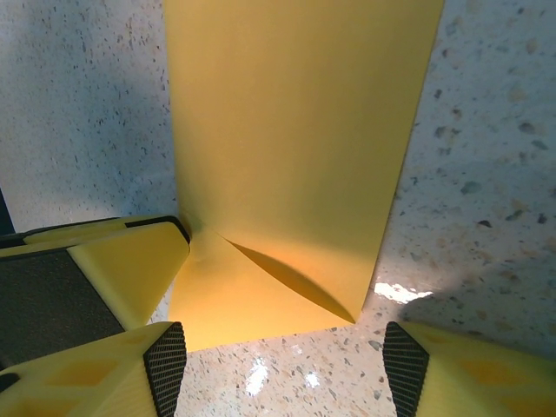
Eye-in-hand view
the paper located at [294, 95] depth estimate: 9.6 cm
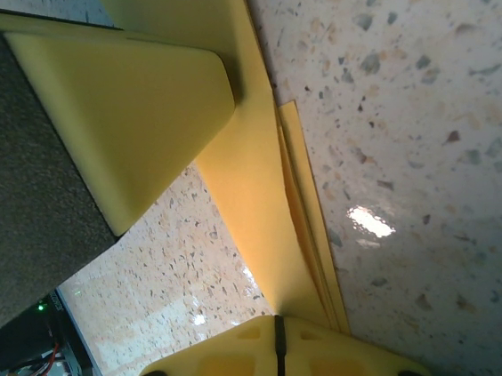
the paper sheet located at [238, 165] depth estimate: 9.1 cm
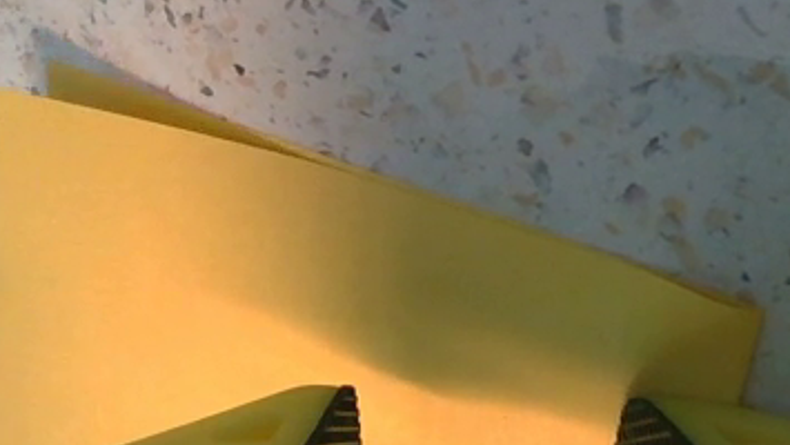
the yellow paper located at [185, 274] depth estimate: 11.5 cm
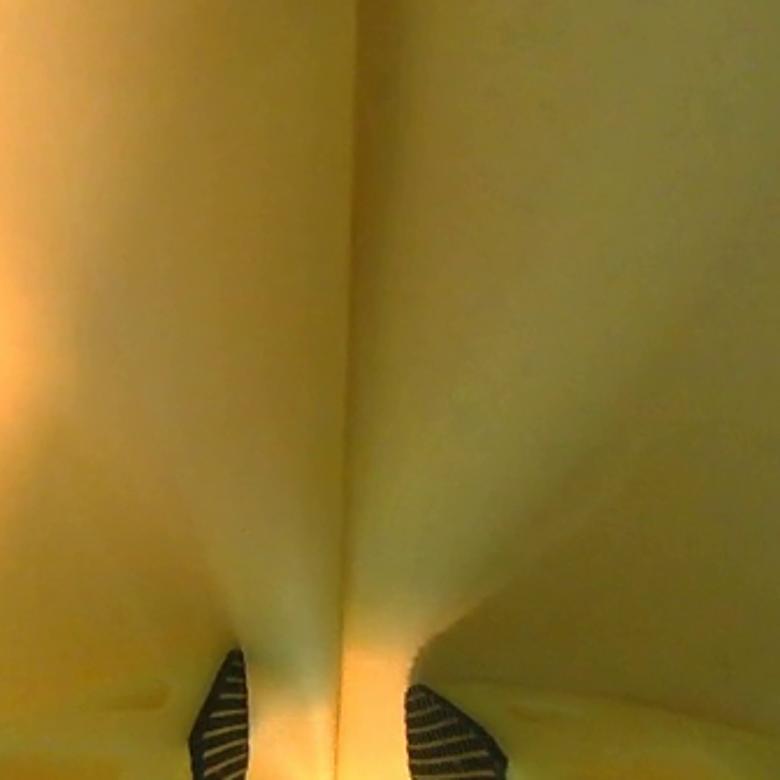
the paper located at [414, 168] depth estimate: 6.6 cm
